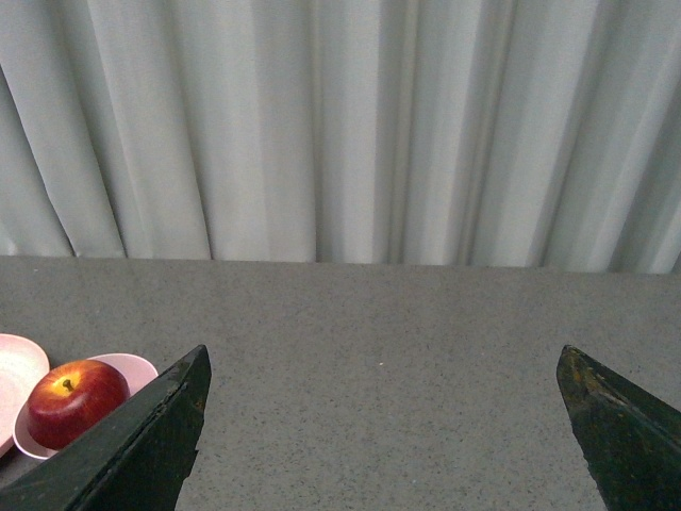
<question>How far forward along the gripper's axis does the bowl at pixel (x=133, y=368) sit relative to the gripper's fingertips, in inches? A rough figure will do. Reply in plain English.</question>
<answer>For the fingertips to be even with the bowl at pixel (x=133, y=368), the arm must advance 10 in.</answer>
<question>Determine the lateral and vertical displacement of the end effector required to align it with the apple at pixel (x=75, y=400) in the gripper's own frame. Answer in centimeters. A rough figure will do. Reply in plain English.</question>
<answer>In gripper coordinates, pointing the fingers straight at the apple at pixel (x=75, y=400) calls for a shift of 23 cm to the left and 21 cm down.</answer>
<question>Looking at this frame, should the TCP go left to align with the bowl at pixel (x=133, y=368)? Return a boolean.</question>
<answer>true</answer>
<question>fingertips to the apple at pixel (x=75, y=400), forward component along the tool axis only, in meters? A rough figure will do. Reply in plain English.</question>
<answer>The gripper's remaining advance to be level with the apple at pixel (x=75, y=400) is 0.17 m.</answer>
